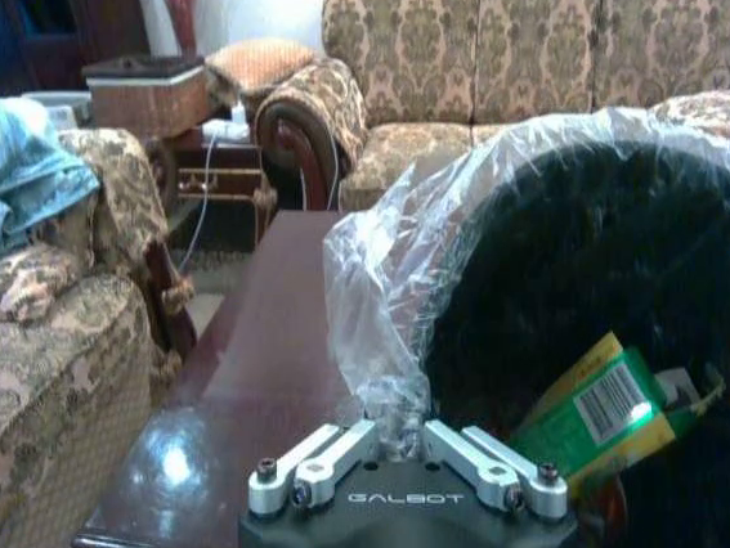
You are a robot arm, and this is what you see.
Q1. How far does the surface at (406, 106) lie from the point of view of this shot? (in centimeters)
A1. 207.9 cm.

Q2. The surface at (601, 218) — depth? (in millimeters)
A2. 270 mm.

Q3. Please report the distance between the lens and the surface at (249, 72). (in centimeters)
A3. 201.4 cm.

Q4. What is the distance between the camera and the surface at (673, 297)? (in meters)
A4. 0.283 m.

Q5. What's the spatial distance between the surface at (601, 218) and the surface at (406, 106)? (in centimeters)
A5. 190.7 cm.

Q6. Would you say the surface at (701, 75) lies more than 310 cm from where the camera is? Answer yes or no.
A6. No.

